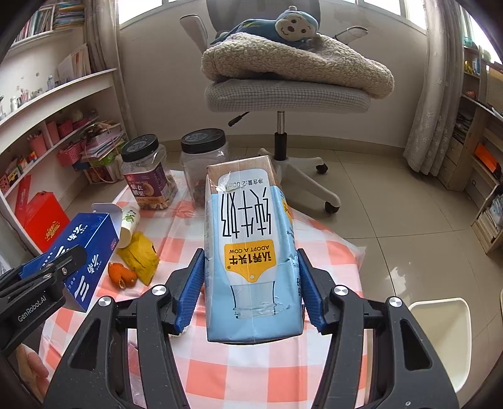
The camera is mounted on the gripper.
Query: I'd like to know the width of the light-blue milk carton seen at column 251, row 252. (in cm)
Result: 5.1 cm
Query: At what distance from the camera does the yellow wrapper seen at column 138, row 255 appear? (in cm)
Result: 31.5 cm
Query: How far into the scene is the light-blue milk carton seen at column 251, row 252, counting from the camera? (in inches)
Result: 4.0 in
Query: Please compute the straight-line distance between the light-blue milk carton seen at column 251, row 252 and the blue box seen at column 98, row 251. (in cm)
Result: 15.9 cm
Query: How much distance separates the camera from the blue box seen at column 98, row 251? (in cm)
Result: 14.4 cm
